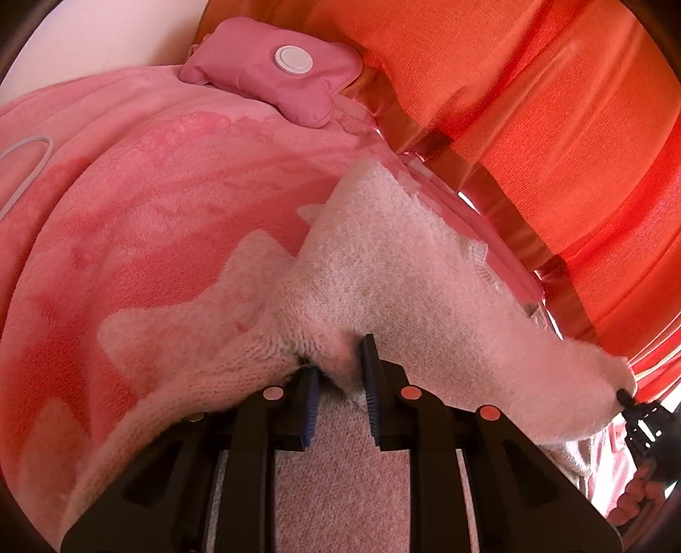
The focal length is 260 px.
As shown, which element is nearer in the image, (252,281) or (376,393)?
(376,393)

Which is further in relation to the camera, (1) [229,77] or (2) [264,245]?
(1) [229,77]

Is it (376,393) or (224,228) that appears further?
(224,228)

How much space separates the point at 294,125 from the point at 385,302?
0.713 ft

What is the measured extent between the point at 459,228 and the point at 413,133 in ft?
0.55

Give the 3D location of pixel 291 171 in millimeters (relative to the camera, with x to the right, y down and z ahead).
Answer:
(-38, -81, 188)

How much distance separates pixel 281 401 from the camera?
2.76 inches

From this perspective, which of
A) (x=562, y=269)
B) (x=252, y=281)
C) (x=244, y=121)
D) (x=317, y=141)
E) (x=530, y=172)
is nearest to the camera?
(x=252, y=281)

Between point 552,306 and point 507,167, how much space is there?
0.28 m

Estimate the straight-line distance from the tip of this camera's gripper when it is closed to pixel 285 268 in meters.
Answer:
0.05

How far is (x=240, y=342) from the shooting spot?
3.42 inches

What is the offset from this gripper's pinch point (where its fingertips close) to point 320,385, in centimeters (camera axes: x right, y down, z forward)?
(-0.8, 0.8, -3.3)

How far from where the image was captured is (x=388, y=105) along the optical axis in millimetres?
332

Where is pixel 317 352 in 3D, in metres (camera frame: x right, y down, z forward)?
(-0.009, 0.028, 0.094)

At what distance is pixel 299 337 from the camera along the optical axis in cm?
9.3

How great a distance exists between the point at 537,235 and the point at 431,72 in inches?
12.88

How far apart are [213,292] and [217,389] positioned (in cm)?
4.6

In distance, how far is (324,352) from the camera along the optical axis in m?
0.10

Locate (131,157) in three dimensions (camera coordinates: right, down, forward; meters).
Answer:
(-0.120, -0.068, 0.102)

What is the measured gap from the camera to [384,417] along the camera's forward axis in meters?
0.07

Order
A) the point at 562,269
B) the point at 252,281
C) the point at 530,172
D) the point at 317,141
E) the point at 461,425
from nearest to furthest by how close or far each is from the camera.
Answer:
the point at 461,425 < the point at 252,281 < the point at 317,141 < the point at 530,172 < the point at 562,269

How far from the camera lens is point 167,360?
0.250ft

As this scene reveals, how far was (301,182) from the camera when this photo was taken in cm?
18.5

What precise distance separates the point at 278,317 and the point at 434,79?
0.37 metres

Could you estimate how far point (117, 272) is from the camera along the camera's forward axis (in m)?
0.08

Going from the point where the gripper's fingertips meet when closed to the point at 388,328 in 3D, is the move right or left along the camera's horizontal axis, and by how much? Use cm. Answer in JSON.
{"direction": "right", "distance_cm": 2.4}

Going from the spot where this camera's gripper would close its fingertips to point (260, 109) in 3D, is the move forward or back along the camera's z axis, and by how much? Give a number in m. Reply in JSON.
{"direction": "forward", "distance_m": 0.093}
